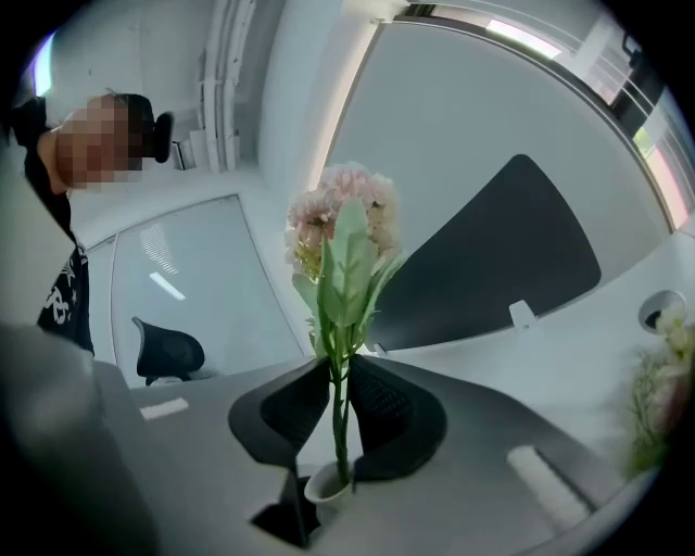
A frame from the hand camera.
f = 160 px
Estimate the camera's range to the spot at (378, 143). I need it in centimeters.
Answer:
Approximately 49.8 cm.
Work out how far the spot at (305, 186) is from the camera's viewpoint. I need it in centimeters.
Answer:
Approximately 90.4 cm.
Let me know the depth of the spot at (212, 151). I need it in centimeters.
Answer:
Approximately 101.7 cm.
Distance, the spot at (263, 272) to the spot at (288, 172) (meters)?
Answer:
Approximately 0.647 m.
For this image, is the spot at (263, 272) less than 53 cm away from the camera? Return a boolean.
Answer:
False
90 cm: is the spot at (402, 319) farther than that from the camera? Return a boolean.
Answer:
False
